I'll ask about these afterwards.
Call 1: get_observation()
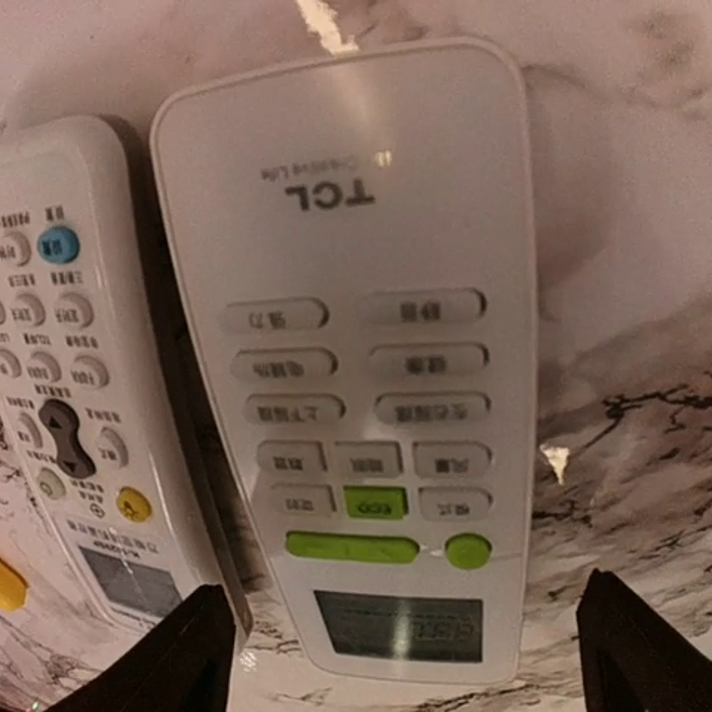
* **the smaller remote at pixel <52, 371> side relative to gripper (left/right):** Left.
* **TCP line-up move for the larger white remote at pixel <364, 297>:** Left 0.7 centimetres, then up 6.2 centimetres.
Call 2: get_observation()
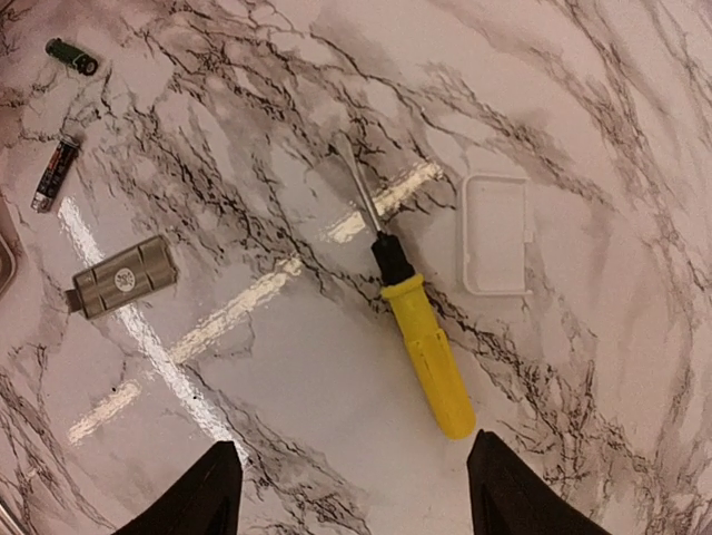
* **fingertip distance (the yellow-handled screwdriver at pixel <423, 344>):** 7.1 centimetres.
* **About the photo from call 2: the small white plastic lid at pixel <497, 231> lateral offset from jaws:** Right 6.9 centimetres.
